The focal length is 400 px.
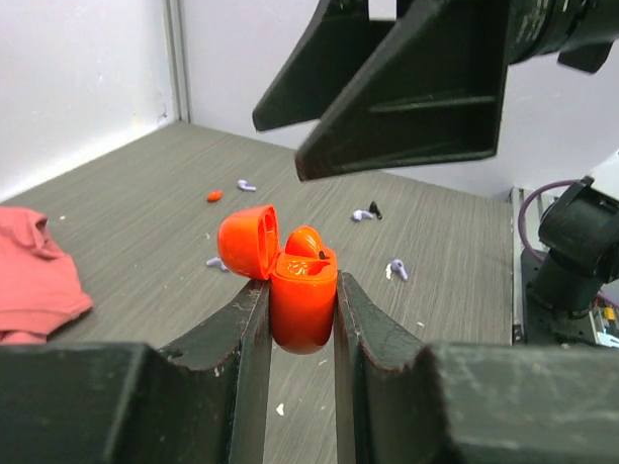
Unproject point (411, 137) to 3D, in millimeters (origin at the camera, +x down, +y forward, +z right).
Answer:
(-39, 163, 42)

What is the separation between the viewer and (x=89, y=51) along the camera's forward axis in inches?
26.22

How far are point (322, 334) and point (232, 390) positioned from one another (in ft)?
0.195

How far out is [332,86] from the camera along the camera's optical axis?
232 mm

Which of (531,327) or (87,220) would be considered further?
(87,220)

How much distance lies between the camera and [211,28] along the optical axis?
31.09 inches

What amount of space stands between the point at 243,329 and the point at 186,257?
17.16 inches

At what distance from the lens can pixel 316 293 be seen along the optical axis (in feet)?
0.374

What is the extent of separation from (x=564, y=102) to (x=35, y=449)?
2.548 feet

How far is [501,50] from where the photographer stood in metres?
0.144

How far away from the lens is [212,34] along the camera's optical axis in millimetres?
795

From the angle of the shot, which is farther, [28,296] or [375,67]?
[28,296]

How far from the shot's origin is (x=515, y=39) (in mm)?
186

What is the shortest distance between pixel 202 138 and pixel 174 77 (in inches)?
6.91

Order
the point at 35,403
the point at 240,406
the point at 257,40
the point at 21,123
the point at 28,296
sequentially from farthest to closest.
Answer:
1. the point at 257,40
2. the point at 21,123
3. the point at 28,296
4. the point at 240,406
5. the point at 35,403

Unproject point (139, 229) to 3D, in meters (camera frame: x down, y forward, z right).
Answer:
(-0.003, 0.539, -0.234)

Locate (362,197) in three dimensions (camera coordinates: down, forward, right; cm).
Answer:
(-5.7, 66.3, 8.8)

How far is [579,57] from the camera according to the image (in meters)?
0.236

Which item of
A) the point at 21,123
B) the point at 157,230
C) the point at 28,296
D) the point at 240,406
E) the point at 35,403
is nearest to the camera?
the point at 35,403

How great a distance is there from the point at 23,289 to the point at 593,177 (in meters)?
0.577

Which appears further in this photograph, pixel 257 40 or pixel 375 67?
pixel 257 40

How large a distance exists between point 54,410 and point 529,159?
799 mm

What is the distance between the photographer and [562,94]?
2.068 feet
